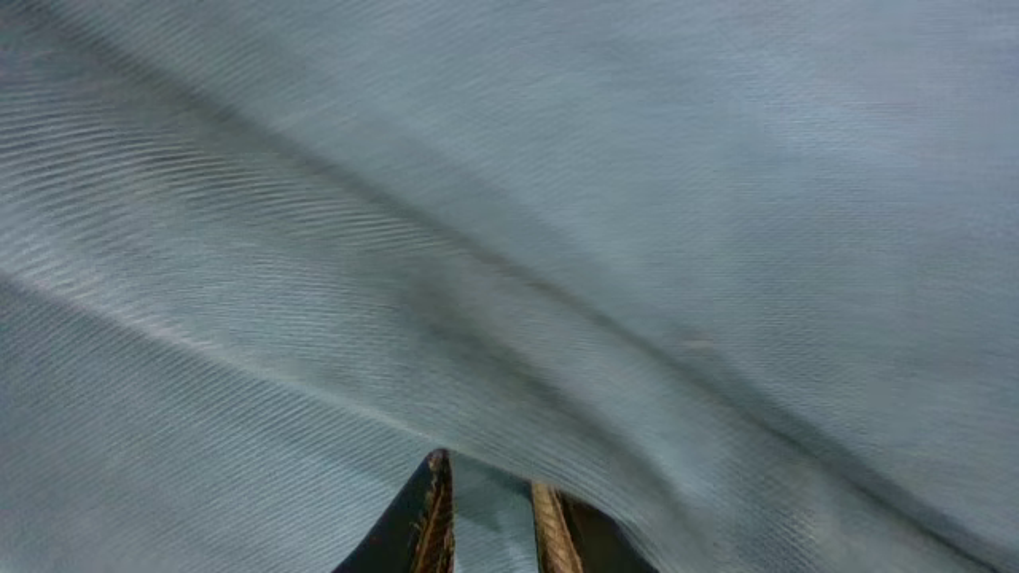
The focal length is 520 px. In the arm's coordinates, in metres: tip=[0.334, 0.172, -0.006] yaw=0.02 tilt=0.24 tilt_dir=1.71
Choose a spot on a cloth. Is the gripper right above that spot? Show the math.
Cloth: at (589, 241)
Spot straight below the gripper: (504, 465)
Error right in the image ~ 0.015 m
Error up in the image ~ 0.043 m
Image right, in the arm's axes = (cos(yaw), sin(yaw)) = (cos(0.02), sin(0.02)) = (1.000, 0.020)
Image up, in the arm's axes = (-sin(yaw), cos(yaw)) = (-0.020, 1.000)
Move = error right * image right + error up * image up = 0.015 * (1.000, 0.020) + 0.043 * (-0.020, 1.000) = (0.014, 0.043) m
New position = tip + move = (0.334, 0.172) + (0.014, 0.043) = (0.348, 0.215) m
Distance to move = sqrt(0.014**2 + 0.043**2) = 0.045 m
Lined up (within 0.02 m)? 0.045 >= 0.02, so no
